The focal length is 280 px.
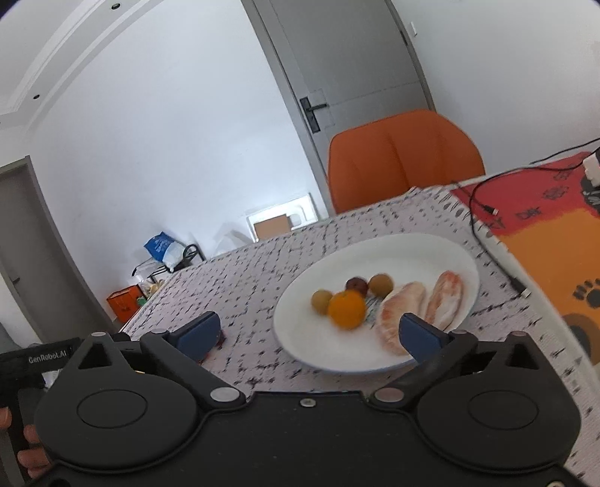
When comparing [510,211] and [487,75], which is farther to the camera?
[487,75]

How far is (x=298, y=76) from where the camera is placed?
1468 mm

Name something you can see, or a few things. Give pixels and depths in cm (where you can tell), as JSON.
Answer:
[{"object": "red-orange mat", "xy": [544, 225], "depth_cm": 28.0}, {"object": "round white plate", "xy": [375, 360]}]

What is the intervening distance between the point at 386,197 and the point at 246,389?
662 millimetres

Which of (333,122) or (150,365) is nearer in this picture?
(150,365)

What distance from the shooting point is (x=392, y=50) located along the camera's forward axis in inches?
52.79

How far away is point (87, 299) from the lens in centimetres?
209.6

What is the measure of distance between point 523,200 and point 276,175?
1.559 meters

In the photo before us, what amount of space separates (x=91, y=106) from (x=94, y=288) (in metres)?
1.793

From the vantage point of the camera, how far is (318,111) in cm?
155.6

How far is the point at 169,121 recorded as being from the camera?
161.8 cm

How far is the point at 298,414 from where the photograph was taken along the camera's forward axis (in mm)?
51

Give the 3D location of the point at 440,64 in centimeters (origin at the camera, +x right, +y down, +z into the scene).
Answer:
(69.2, -95.8, 111.4)

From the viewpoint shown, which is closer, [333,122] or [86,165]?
[333,122]

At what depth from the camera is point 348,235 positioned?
46.4cm

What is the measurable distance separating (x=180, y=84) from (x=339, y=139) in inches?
56.19

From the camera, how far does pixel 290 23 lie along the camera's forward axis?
1.310 metres

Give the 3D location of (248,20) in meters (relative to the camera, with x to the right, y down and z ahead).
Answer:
(-0.377, -1.439, 1.305)
